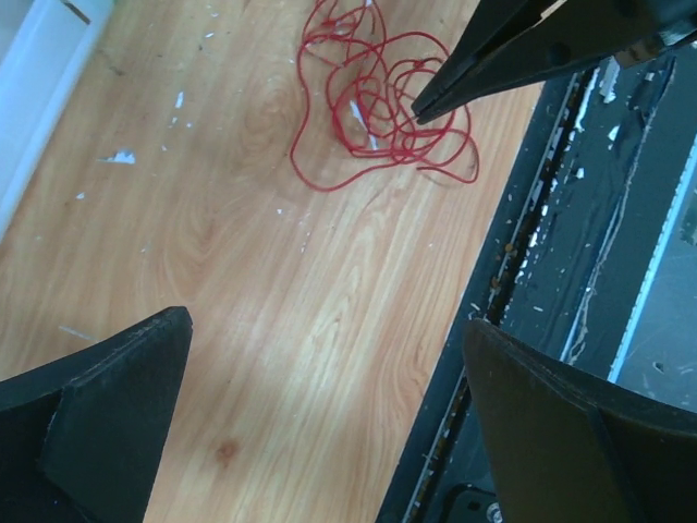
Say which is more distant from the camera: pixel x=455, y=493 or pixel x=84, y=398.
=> pixel x=455, y=493
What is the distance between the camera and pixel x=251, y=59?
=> approximately 256 mm
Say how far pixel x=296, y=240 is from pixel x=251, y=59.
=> approximately 103 mm
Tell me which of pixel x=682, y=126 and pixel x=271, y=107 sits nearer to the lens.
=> pixel x=271, y=107
